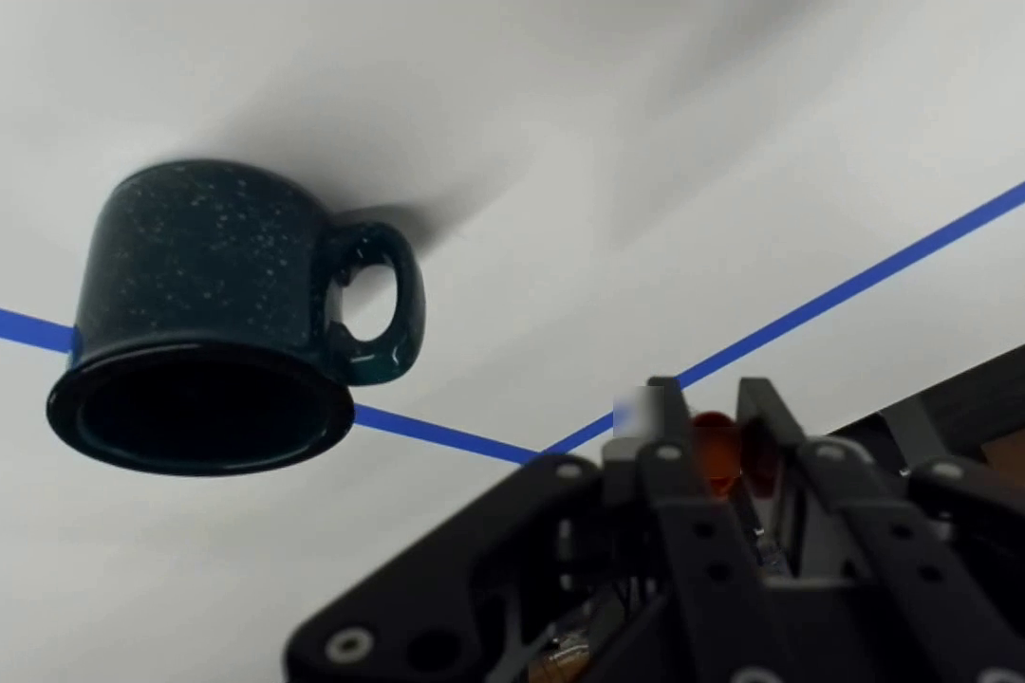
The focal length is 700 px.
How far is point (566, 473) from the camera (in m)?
0.118
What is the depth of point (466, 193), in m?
0.327
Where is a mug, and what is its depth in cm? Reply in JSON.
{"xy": [217, 359], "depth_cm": 23.8}
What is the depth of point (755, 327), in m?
0.490
